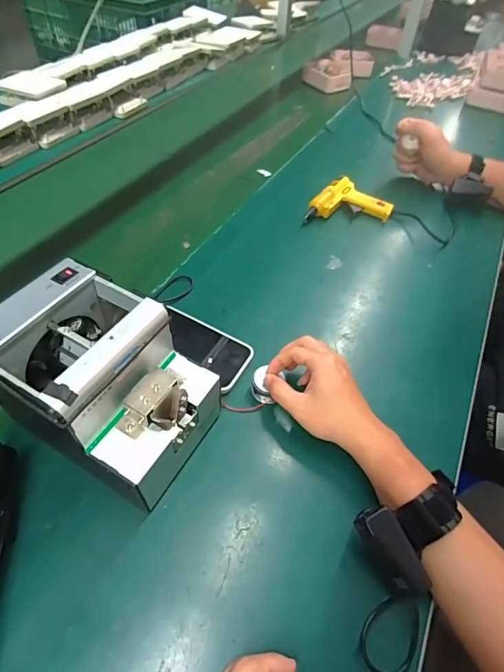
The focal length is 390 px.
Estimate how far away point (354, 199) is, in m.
0.695
